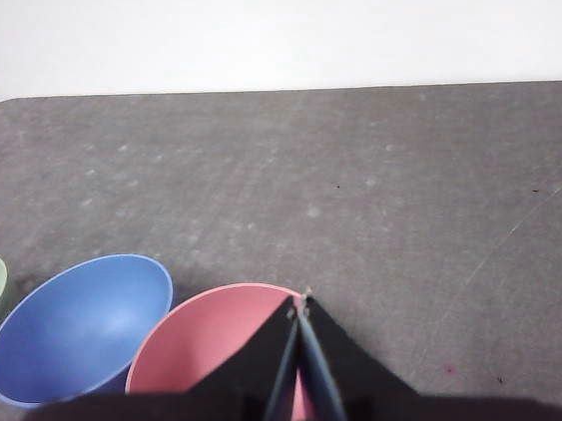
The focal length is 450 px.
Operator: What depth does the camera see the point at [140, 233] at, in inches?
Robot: Approx. 21.6 inches.
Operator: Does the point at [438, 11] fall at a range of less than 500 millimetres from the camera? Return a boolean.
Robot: False
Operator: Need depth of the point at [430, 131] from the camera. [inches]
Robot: Approx. 24.6 inches.
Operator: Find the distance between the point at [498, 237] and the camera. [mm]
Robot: Approx. 450 millimetres.
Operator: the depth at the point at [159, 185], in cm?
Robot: Approx. 62.7 centimetres.
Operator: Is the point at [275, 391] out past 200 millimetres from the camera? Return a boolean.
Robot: False
